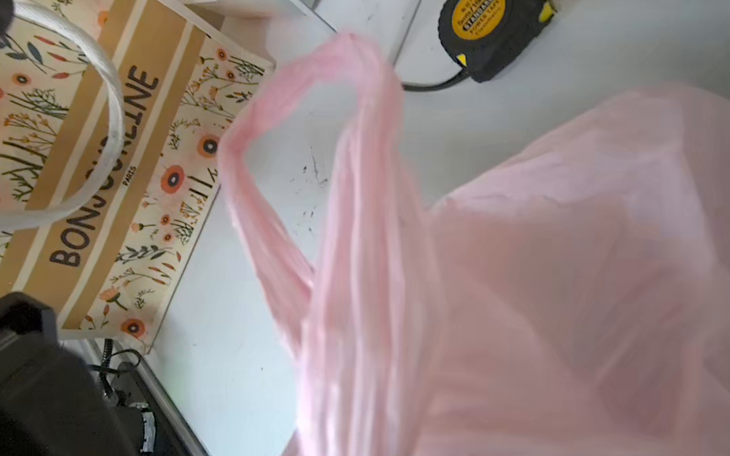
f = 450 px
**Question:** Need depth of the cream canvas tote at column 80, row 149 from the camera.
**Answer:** Around 0.444 m.

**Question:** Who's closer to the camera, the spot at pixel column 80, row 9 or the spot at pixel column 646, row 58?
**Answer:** The spot at pixel column 646, row 58.

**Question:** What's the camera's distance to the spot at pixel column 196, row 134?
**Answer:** Around 0.519 m.

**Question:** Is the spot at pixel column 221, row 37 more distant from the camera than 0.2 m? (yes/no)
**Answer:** Yes.

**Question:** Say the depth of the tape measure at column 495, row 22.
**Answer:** Around 0.315 m.

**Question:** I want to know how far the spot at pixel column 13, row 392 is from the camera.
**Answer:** Around 0.112 m.

